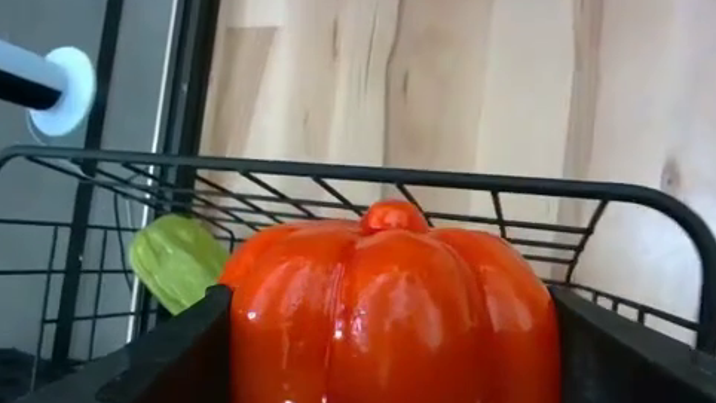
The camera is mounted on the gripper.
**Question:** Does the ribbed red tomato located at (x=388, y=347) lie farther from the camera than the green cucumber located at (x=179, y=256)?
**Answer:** nope

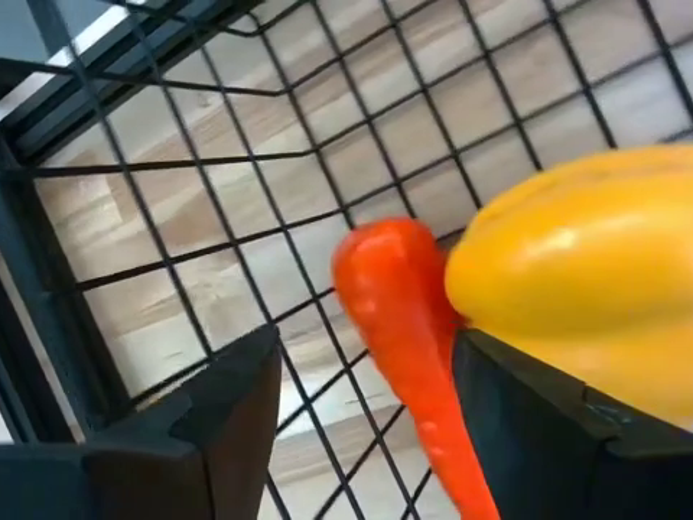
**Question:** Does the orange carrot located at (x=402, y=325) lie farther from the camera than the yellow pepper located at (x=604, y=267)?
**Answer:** yep

